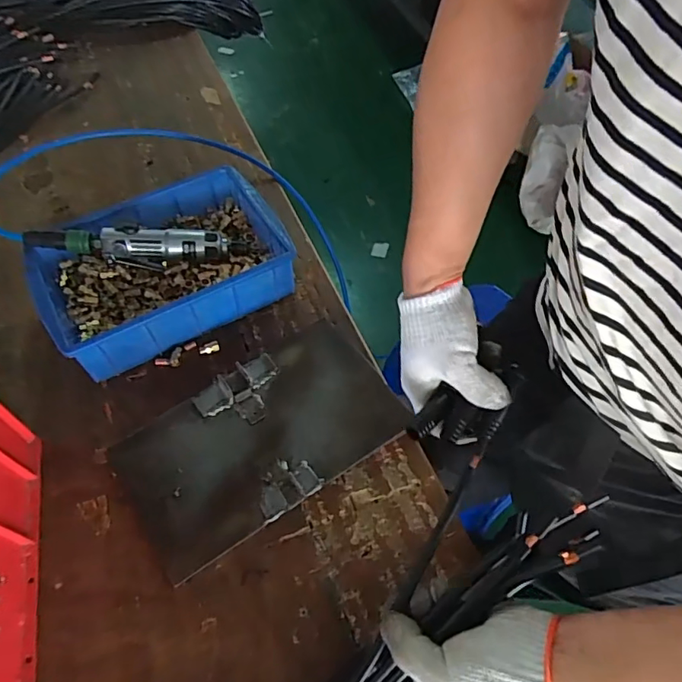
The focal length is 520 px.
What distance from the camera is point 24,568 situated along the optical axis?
498 millimetres

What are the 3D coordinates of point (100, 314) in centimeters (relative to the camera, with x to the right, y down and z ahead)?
(-30.3, -3.3, 65.7)

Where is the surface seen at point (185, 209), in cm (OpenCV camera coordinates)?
(-21.6, -18.2, 72.7)

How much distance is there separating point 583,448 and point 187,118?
2.731 feet

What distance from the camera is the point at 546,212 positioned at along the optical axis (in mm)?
1642

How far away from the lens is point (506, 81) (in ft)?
1.291

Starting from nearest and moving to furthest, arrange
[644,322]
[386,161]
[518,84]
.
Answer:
[644,322], [518,84], [386,161]

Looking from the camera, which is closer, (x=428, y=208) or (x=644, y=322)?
(x=644, y=322)

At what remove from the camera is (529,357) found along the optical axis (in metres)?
0.562

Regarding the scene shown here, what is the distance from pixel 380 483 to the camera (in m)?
0.563

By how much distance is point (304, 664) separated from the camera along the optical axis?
46.6 centimetres

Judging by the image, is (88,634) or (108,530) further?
(108,530)

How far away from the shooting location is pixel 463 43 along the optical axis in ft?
1.249

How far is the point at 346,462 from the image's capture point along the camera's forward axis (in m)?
0.561

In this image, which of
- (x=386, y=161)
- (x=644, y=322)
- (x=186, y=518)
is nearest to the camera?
(x=644, y=322)

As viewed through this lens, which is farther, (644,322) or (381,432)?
(381,432)

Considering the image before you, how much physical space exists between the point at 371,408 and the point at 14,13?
1.092 meters

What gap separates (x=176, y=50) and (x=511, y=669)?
1147mm

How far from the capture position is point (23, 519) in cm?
52.8

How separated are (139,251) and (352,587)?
460 mm

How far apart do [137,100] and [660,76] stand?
0.945 m

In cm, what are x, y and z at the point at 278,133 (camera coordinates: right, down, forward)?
(-25.2, -83.2, 209.9)

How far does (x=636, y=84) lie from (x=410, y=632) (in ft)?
1.214
